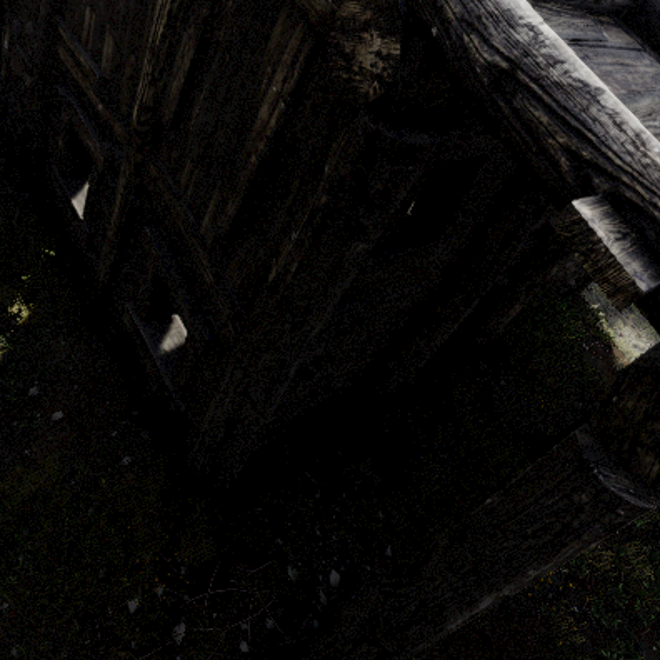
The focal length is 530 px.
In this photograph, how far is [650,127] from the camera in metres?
2.70

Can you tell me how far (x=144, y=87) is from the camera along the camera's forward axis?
438 centimetres

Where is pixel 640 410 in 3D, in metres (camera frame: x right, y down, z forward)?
(1.34, 0.32, 2.57)

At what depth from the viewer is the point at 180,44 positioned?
394 centimetres

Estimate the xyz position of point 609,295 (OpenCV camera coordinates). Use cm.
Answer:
(100, -15, 206)

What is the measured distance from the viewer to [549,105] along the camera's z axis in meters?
2.20

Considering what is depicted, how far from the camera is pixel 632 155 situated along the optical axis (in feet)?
6.91

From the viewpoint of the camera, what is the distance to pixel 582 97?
7.08 ft

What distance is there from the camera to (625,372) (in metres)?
2.56

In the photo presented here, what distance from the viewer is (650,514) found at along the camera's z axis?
8.38 meters

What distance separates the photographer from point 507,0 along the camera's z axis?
2.25 meters

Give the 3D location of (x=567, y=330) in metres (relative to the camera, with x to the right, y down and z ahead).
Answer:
(4.26, -0.10, 10.33)
